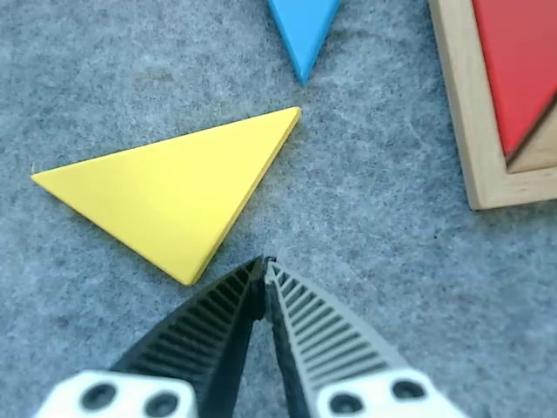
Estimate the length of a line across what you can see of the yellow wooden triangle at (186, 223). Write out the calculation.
Physical size ≈ 4.5 cm
Opposite edges: (165, 140), (200, 275)
Size in the image = √((200 − 165)² + (275 − 140)²) = 139 px
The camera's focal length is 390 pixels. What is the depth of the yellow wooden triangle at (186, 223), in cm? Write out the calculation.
Distance = focal length × physical size / size in the image = 390 × 4.5 / 139 = 12.6 cm
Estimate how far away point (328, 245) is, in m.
0.13
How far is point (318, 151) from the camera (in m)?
0.13
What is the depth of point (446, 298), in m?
0.12
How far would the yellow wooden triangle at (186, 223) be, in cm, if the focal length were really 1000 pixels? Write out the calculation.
Distance = focal length × physical size / size in the image = 1000 × 4.5 / 139 = 32.4 cm
